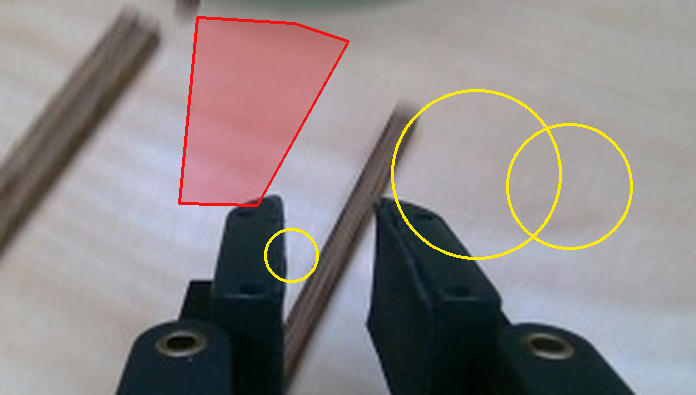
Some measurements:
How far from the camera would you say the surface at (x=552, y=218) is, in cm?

15.6 centimetres

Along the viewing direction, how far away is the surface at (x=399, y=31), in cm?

18.5 centimetres

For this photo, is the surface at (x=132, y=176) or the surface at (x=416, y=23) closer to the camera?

The surface at (x=132, y=176)

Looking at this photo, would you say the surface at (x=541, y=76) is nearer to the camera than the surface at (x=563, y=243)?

No

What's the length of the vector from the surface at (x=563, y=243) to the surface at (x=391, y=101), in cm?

5.8 centimetres

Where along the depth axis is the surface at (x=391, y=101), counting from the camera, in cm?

17.2 centimetres

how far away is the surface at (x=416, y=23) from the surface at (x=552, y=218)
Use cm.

7.2 centimetres

